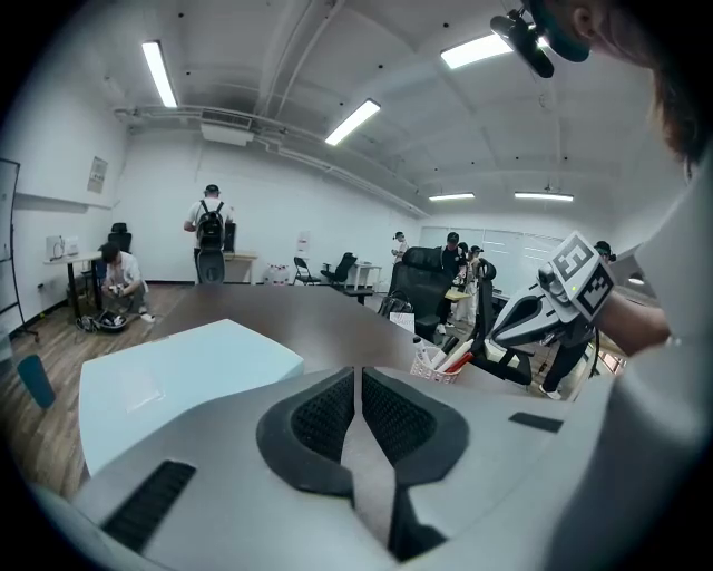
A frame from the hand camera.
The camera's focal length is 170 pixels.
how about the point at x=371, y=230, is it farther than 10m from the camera Nope
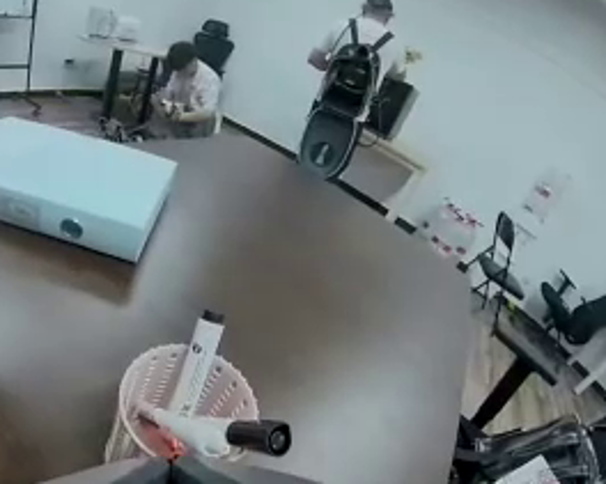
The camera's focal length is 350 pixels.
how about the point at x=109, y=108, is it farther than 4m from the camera Nope
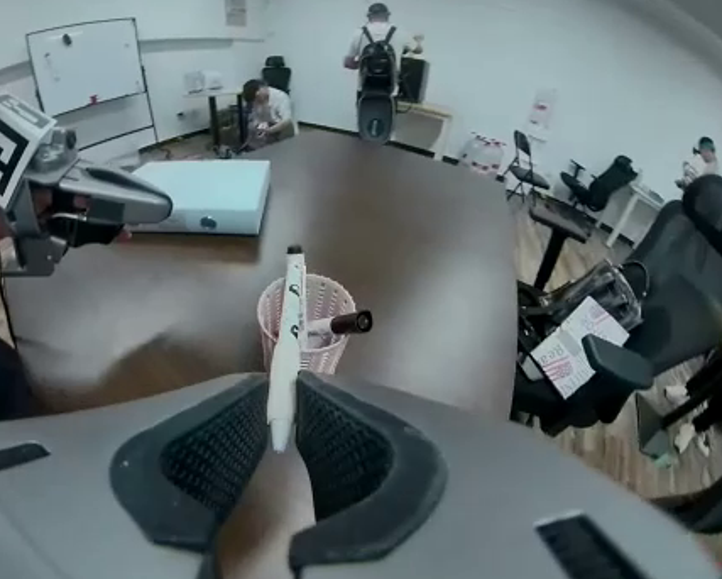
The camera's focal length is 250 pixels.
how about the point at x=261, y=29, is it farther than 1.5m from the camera Yep
